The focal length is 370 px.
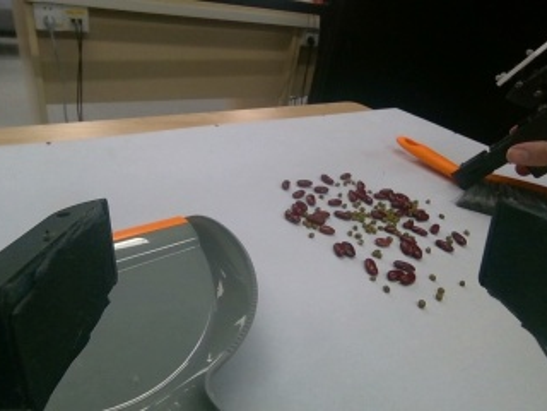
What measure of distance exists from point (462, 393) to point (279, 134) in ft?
1.209

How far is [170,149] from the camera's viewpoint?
402mm

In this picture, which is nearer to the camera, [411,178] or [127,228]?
[127,228]

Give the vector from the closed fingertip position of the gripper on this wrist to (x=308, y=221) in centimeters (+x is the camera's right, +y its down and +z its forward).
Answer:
(2.5, 0.7, 21.2)

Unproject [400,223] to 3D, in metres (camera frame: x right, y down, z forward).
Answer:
(0.118, 0.017, 0.351)

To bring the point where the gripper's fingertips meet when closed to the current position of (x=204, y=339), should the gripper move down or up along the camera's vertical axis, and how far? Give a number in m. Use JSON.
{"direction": "down", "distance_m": 0.066}

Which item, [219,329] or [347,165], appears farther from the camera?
[347,165]

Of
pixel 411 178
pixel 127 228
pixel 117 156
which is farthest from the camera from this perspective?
pixel 411 178

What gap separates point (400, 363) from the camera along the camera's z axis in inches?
8.40

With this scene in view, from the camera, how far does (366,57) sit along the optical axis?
4.267ft

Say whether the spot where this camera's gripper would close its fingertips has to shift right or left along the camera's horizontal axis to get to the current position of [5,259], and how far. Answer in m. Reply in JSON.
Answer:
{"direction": "left", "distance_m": 0.050}

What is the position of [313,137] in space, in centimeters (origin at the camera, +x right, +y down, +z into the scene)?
(5.5, -9.3, 51.5)

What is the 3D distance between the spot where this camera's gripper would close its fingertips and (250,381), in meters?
0.111

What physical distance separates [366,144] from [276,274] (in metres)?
0.320

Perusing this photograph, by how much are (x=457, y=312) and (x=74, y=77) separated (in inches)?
60.65

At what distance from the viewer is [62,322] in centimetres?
6.6

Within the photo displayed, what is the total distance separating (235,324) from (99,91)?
1525mm

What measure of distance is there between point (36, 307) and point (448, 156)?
0.563 metres

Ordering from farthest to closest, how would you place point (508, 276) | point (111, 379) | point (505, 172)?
1. point (505, 172)
2. point (111, 379)
3. point (508, 276)

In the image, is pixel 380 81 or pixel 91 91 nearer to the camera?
pixel 380 81

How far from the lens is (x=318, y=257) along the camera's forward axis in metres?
0.286

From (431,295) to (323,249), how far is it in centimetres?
8.3

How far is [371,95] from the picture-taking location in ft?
4.252

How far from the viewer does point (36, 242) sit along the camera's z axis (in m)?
0.066

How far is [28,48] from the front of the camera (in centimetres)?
130.8

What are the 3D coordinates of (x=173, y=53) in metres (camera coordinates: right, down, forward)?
(-0.419, -0.633, 1.533)

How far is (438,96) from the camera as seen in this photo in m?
1.042
